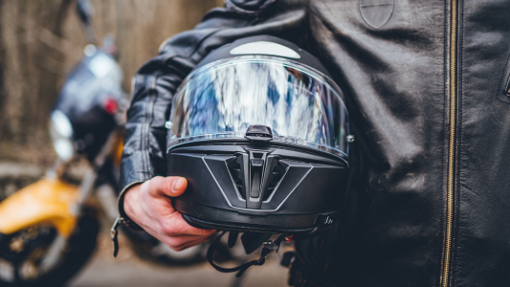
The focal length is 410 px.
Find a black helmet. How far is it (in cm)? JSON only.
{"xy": [260, 141], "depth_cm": 54.2}
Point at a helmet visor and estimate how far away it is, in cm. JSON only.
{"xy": [260, 103], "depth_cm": 57.4}
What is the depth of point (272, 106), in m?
0.57
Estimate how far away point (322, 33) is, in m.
0.64
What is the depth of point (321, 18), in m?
0.64
